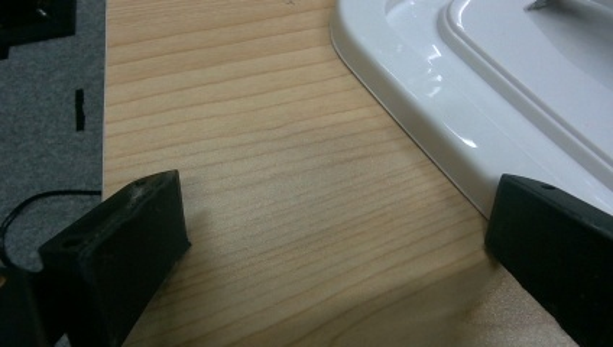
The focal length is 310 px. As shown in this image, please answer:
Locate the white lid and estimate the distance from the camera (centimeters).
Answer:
[434,86], 10.9 centimeters

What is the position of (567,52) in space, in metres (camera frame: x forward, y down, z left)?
(0.126, -0.049, -0.105)

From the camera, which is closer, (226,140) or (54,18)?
(226,140)

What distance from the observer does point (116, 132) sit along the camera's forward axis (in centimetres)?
11.5

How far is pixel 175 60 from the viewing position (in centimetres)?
12.9

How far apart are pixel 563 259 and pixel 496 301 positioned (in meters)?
0.04

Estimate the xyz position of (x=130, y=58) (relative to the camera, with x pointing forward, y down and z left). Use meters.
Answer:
(0.129, -0.048, 0.073)

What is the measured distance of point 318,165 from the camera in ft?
0.36

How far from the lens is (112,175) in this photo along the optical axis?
0.11 meters

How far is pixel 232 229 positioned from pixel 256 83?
0.06 m

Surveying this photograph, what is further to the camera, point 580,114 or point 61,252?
point 580,114

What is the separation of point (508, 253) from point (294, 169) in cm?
6.7

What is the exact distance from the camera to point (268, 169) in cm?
11.0

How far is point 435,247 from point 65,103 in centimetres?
103.0

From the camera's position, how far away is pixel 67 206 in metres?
0.72

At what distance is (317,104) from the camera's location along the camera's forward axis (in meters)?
0.12

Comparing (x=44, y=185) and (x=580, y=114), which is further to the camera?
(x=44, y=185)

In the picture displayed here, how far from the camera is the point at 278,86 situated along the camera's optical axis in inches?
4.88
